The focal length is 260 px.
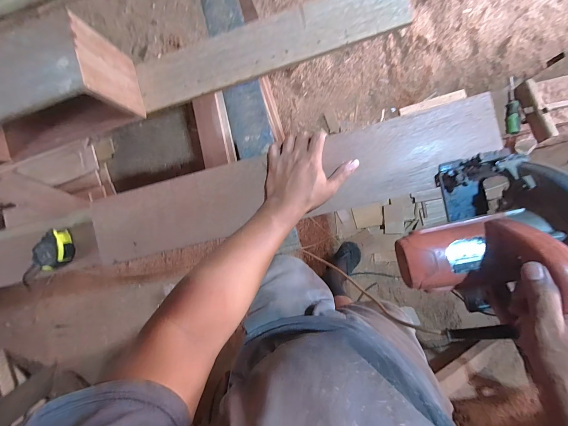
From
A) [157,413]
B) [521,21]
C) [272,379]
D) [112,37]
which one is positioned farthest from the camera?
[112,37]

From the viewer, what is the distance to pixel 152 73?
0.532 m

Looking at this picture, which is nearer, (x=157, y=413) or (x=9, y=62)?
(x=157, y=413)

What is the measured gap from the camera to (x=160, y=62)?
0.530 meters

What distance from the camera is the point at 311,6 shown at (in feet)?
1.624

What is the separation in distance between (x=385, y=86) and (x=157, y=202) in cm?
113.7

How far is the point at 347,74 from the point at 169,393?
1322 mm

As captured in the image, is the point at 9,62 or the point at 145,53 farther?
the point at 145,53

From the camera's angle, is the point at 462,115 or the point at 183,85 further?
the point at 183,85

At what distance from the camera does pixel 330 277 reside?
1244 mm

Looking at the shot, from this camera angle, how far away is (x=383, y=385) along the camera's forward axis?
0.280 meters

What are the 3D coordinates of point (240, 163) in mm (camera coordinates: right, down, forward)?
(-80, -90, 477)

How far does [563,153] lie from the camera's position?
947mm

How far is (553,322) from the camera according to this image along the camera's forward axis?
0.840ft

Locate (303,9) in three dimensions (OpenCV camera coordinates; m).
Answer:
(0.038, -0.386, 0.496)

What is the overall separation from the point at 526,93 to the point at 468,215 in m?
0.702

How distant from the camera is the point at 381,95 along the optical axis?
1182mm

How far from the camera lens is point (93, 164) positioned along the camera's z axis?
4.098 feet

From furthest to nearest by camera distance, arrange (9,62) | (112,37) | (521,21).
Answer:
1. (112,37)
2. (521,21)
3. (9,62)

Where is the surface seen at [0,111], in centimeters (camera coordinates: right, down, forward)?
(-47.8, -17.2, 44.2)

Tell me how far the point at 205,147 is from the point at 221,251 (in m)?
0.898

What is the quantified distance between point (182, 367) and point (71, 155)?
1.310 m

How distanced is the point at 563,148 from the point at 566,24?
1.921 feet
